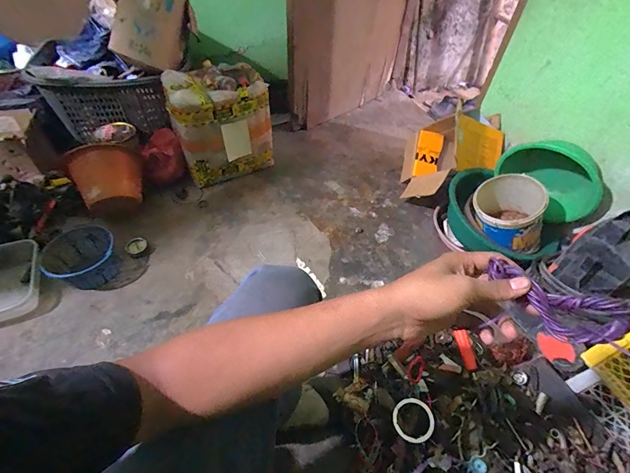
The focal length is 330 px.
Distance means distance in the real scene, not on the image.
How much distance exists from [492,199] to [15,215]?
1520 mm

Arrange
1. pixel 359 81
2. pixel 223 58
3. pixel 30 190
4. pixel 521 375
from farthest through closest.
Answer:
pixel 359 81, pixel 223 58, pixel 30 190, pixel 521 375

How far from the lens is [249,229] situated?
1.110 m

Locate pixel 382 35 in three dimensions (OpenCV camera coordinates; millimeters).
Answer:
(323, -960, 1556)

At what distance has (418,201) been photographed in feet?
4.036

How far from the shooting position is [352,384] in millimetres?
770

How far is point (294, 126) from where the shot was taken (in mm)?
1535

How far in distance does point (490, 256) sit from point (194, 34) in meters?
1.296

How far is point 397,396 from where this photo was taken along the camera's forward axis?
2.354 ft

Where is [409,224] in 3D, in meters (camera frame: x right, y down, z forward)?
(0.341, -0.043, 1.175)

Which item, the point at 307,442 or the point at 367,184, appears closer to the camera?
the point at 307,442

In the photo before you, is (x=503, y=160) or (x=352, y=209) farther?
(x=352, y=209)

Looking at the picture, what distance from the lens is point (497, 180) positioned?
96.9 centimetres

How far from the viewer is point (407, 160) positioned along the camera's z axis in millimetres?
1269

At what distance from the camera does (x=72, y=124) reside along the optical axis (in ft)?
4.021

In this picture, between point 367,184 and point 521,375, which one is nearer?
point 521,375

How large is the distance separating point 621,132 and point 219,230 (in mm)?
1163

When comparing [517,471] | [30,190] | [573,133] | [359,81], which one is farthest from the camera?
[359,81]

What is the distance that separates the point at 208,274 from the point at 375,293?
0.797m

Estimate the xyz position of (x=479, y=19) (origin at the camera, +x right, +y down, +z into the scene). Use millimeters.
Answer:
(915, -1202, 1808)

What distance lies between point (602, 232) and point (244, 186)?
1.039 metres

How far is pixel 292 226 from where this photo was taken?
1138 millimetres

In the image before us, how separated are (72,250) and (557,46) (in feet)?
5.072
